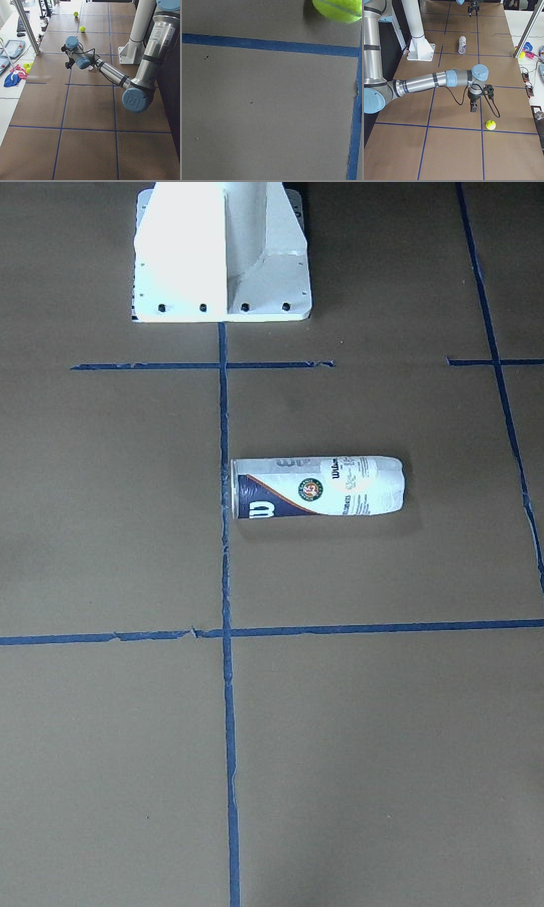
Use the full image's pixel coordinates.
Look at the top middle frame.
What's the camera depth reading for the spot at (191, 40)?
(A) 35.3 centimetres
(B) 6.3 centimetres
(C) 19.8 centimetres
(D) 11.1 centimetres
A
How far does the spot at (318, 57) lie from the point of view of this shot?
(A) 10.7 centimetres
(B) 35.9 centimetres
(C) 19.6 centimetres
B
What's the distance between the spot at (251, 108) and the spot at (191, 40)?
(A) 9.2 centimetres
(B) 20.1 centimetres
A
